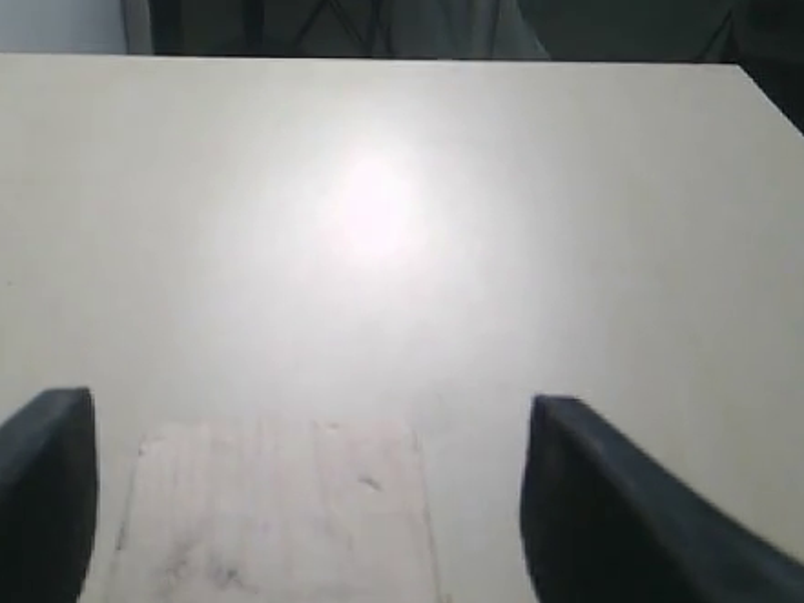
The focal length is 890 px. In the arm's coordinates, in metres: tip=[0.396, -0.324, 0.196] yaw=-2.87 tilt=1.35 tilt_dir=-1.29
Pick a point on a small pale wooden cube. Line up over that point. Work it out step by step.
Small pale wooden cube: at (274, 569)
Spot straight below the gripper: (322, 457)
Error right in the picture ≈ -0.005 m
Error up in the picture ≈ -0.019 m
Picture right, in the arm's axes = (cos(yaw), sin(yaw)) = (cos(-2.87), sin(-2.87)) = (-0.963, -0.268)
Picture up, in the arm's axes = (-sin(yaw), cos(yaw)) = (0.268, -0.963)
Move = error right · picture right + error up · picture up = -0.005 · (-0.963, -0.268) + (-0.019) · (0.268, -0.963) = (0.000, 0.020) m
Target = tip + move = (0.396, -0.324) + (0.000, 0.020) = (0.396, -0.304) m
Length of the move = √(0.000² + 0.020²) = 0.02000 m
Lined up to begin with (within 0.02 m)? 0.02000 ≥ 0.02, so no
